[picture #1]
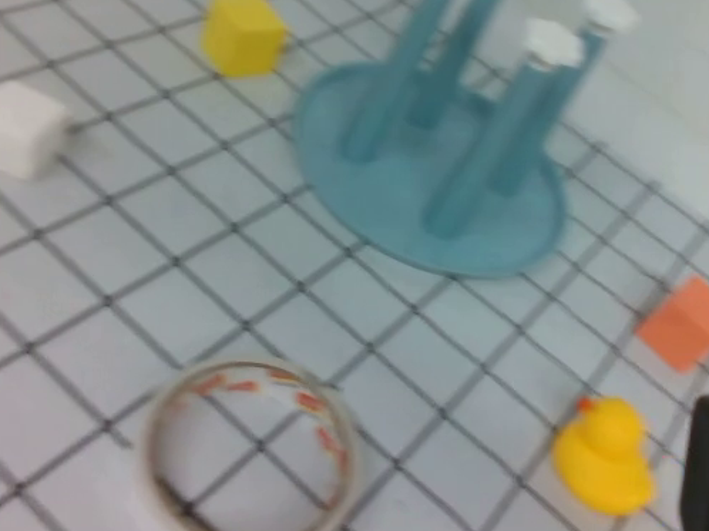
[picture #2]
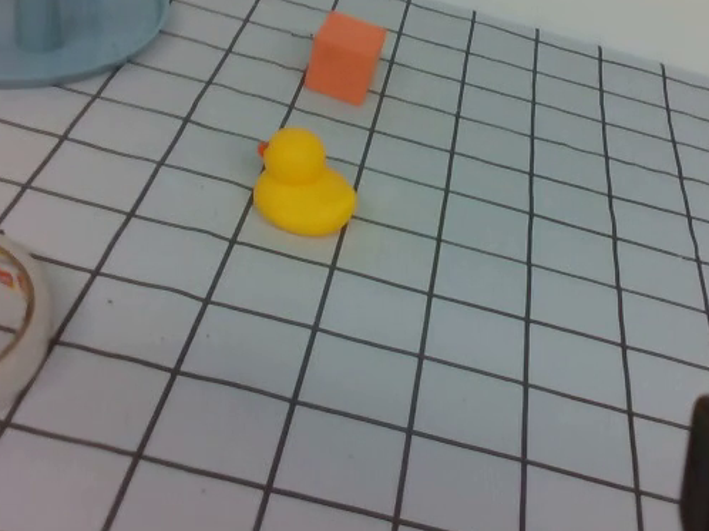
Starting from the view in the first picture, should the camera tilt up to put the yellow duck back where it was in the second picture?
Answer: No.
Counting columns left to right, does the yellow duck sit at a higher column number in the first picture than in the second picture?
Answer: Yes.
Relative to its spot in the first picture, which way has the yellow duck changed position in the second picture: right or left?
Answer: Left.
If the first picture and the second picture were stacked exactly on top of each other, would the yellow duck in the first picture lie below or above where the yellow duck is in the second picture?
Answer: Below.
